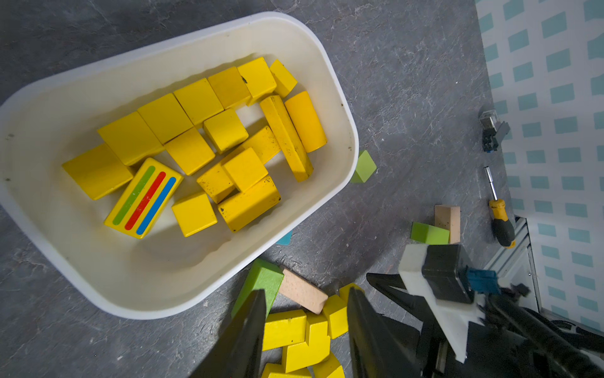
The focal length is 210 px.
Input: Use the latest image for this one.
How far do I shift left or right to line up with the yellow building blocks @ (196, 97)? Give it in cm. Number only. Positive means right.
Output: -9.6
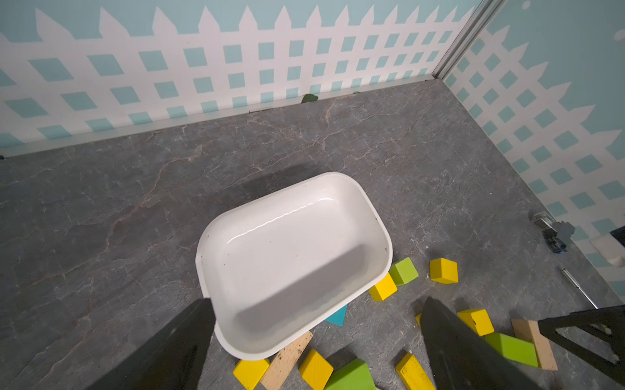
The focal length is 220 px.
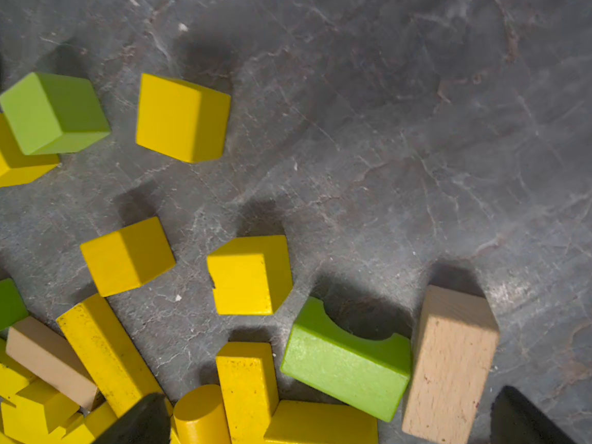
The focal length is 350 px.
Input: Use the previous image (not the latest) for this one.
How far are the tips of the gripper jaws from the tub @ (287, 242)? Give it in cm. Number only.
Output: 25.5
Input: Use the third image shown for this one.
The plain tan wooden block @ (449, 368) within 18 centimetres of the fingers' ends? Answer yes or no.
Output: yes
